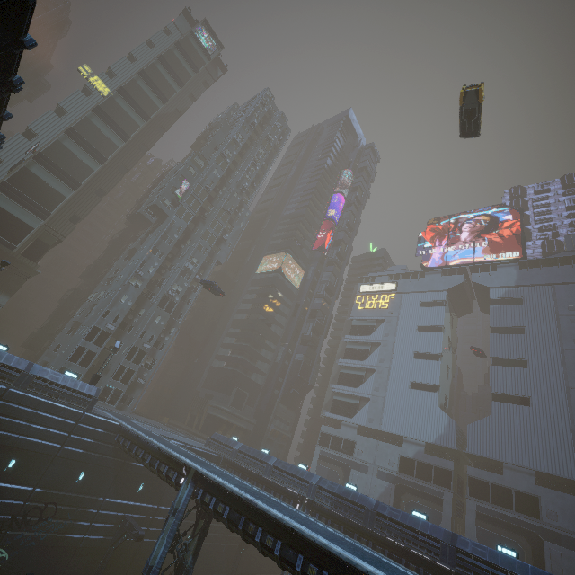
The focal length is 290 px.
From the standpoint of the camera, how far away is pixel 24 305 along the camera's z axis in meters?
70.4

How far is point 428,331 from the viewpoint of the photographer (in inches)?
2302

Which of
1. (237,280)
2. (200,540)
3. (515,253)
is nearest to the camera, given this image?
(200,540)

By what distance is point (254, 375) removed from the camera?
204ft

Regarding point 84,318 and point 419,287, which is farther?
point 419,287

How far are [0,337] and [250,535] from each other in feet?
270

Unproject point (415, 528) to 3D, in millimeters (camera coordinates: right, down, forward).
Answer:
(10075, 18984, 22625)

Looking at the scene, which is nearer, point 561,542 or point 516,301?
point 561,542

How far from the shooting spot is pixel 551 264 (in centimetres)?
5372

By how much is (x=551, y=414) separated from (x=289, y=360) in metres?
45.3

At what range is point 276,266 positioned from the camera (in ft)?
242

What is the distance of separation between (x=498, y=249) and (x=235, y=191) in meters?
55.9

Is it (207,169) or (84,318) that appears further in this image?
(207,169)

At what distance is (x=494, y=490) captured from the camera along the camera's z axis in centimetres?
3981

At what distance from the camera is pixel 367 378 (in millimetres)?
60031

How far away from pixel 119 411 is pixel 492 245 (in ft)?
245

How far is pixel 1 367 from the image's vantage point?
22578 mm

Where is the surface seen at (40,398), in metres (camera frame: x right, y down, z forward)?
(-20.41, 9.18, 23.80)

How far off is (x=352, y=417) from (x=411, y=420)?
11430mm

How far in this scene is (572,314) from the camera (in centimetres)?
4622

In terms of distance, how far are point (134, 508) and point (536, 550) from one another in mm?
46792

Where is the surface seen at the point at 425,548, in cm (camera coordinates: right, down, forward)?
(1041, 1970, 2170)

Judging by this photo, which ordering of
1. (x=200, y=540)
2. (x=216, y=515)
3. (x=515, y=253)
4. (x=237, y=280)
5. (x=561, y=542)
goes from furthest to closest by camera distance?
(x=237, y=280) > (x=515, y=253) > (x=561, y=542) > (x=200, y=540) > (x=216, y=515)
